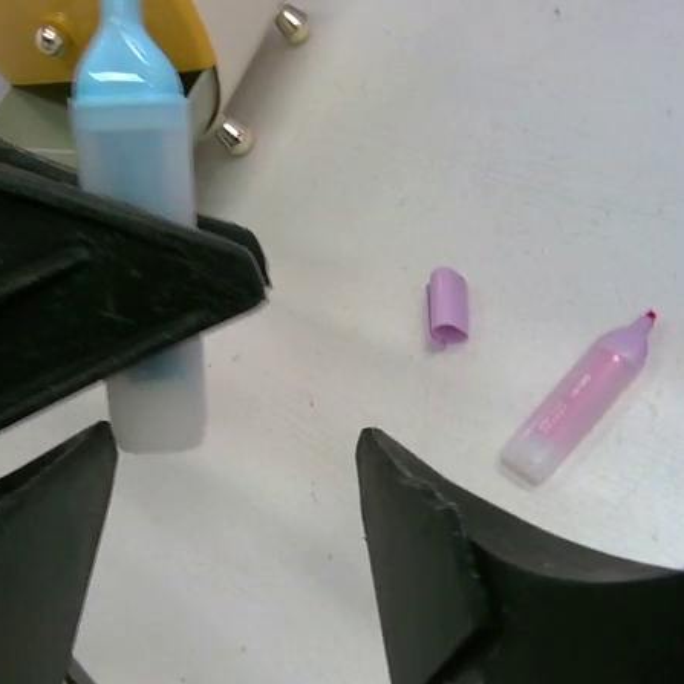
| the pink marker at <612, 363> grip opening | 1 inch. |
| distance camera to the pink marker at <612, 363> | 11 inches. |
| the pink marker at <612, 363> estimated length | 4 inches. |
